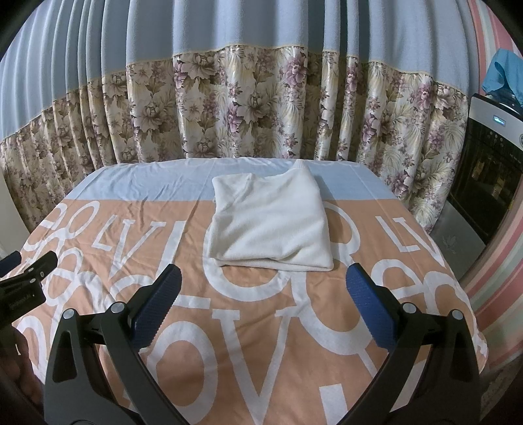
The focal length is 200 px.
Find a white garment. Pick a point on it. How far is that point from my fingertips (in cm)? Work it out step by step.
Where the fingertips would meet: at (263, 264), depth ≈ 12.9 cm
White garment: at (267, 222), depth ≈ 31.6 cm
Ahead = object depth − fingertip depth = 31.6 − 12.9 = 18.7 cm
Right of the fingertips ≈ 0.8 cm
Down from the fingertips ≈ -1.6 cm
Straight-line distance = √(ahead² + right² + down²) = √(18.7² + 0.8² + (-1.6)²) = 18.8 cm
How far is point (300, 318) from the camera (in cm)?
22.6
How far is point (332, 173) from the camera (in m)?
0.560
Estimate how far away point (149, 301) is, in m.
0.073
